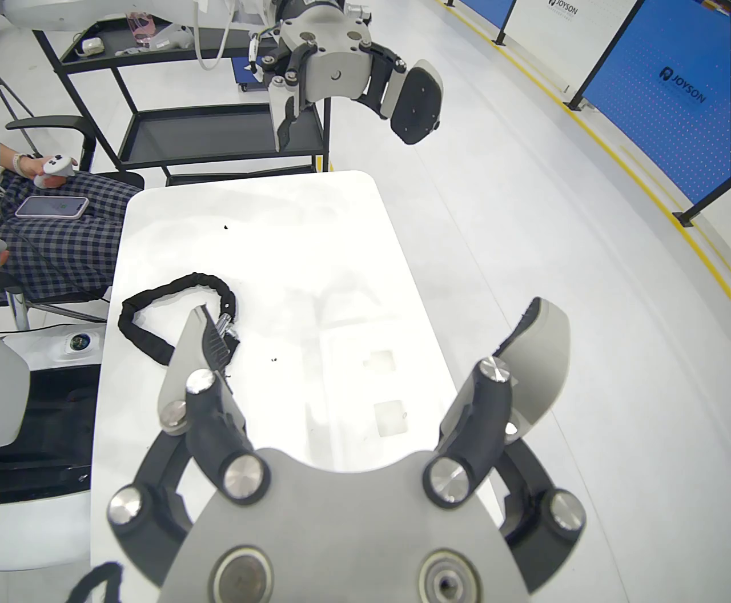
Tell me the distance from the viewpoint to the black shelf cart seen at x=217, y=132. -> ~109.1 centimeters.
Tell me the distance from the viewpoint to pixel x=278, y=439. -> ~43.1 centimeters.
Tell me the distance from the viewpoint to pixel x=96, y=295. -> ~67.0 centimeters.
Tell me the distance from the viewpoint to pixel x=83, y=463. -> ~64.1 centimeters.
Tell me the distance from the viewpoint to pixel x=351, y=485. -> ~6.0 centimeters.
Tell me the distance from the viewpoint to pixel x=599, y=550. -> ~87.0 centimeters.
